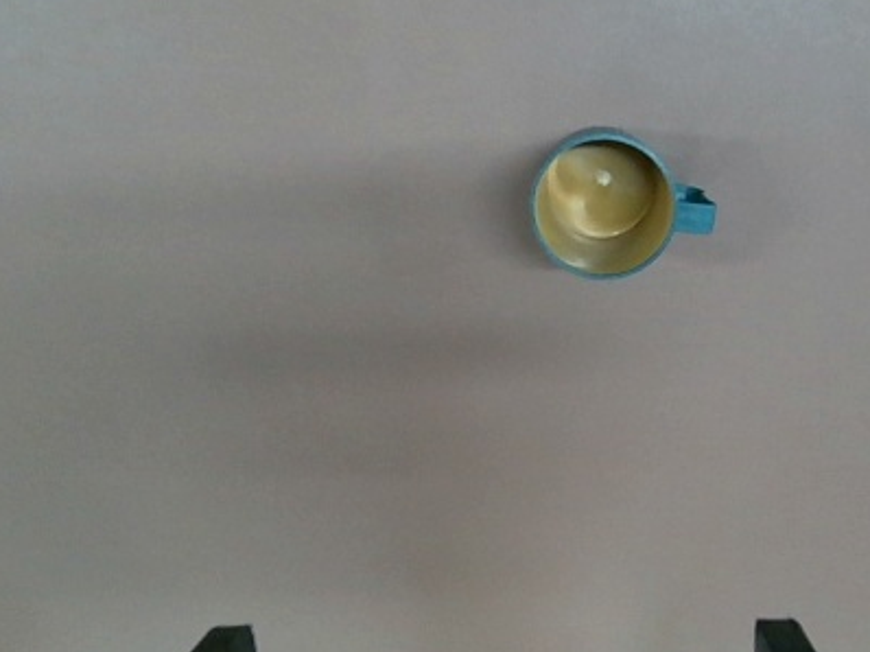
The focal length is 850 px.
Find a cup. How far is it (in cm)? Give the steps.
Pixel: (608, 204)
Endpoints: (546, 158), (660, 253)
Size in pixels = sqrt((660 - 546)^2 + (253 - 158)^2) = 148 px
Real size: about 9.9 cm
Depth = focal length * real size / size in pixels = 850 * 9.9 / 148 = 56.9 cm
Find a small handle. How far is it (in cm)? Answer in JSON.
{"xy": [696, 215], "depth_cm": 51.4}
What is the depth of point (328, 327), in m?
0.61
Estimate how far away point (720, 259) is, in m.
0.58
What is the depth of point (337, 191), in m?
0.58
